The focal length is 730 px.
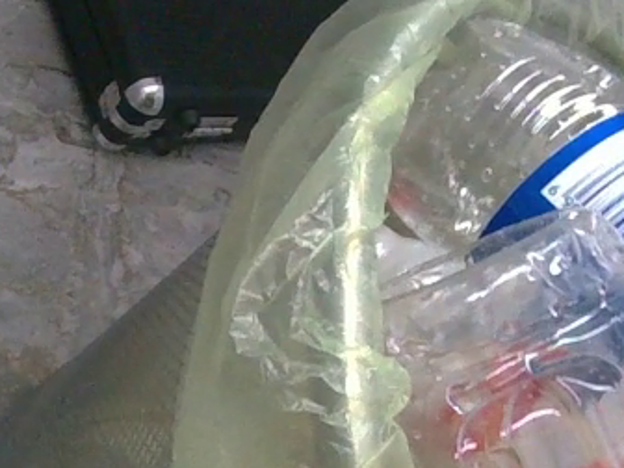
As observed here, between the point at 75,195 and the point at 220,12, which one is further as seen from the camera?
the point at 220,12

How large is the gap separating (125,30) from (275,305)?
341 mm

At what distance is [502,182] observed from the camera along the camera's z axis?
15.9 cm

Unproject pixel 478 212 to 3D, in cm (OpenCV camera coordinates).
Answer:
(3.5, -0.4, 15.6)

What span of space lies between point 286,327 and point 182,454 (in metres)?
0.023

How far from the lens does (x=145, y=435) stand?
186 millimetres

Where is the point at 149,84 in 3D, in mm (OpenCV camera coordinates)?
(-89, -81, 396)

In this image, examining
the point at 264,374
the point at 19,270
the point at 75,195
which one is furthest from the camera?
the point at 75,195

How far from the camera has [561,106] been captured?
16.5 centimetres

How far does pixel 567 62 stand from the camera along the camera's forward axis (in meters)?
0.176

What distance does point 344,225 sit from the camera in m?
0.105

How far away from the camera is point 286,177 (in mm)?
116

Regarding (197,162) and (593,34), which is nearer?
(593,34)

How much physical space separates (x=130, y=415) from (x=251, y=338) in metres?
0.110

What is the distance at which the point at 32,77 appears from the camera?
0.425m

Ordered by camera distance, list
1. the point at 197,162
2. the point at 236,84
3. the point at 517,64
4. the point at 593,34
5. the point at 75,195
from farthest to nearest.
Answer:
the point at 197,162 > the point at 236,84 > the point at 75,195 > the point at 593,34 > the point at 517,64

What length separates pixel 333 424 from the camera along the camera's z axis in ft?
0.293

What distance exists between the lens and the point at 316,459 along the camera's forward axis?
88 mm

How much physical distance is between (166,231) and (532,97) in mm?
311

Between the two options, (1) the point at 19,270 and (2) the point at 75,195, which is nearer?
(1) the point at 19,270

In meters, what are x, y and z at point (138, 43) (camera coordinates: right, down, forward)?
(-0.096, -0.105, 0.402)

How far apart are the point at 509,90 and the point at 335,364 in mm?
101
